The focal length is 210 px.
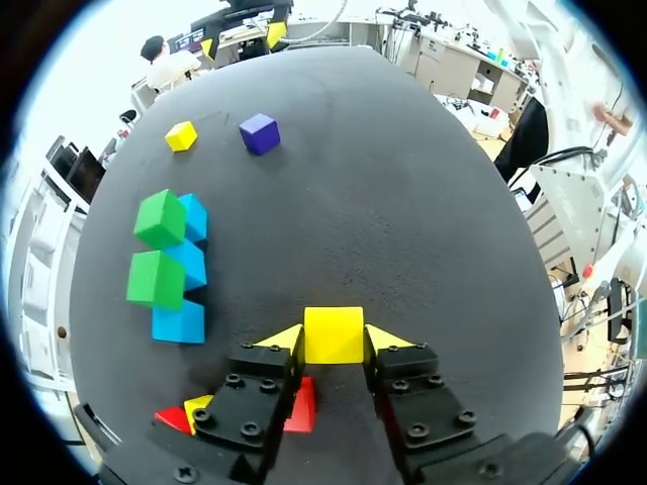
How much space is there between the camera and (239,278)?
15.0 cm

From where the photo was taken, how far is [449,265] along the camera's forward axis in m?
0.152

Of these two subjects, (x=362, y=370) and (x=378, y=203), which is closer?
(x=362, y=370)

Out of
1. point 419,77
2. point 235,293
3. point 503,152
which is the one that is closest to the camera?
point 235,293

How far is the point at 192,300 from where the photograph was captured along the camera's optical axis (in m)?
0.142

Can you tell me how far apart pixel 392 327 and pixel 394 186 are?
0.401 ft

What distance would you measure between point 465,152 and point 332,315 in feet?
0.823

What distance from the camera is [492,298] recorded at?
0.139 metres

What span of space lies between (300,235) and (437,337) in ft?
0.422

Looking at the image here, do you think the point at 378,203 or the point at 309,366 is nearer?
the point at 309,366

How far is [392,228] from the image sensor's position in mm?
166

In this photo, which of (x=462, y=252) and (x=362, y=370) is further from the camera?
(x=462, y=252)

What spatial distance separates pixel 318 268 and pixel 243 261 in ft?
0.197

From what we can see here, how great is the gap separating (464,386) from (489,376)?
0.027 m

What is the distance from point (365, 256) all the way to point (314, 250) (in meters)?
0.038

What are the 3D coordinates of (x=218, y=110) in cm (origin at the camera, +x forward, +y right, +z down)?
(25.9, -18.8, -22.5)

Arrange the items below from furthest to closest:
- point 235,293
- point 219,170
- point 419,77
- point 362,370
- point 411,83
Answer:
point 419,77
point 411,83
point 219,170
point 235,293
point 362,370

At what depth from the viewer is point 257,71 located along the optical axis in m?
0.332

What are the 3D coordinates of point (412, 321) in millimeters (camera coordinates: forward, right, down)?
(136, 56, 52)

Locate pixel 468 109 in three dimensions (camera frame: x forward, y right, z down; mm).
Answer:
(1258, 1155, -1178)

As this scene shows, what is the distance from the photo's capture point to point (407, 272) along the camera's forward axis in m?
0.151

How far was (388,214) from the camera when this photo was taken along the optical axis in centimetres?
17.1

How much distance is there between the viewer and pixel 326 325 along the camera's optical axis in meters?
0.105
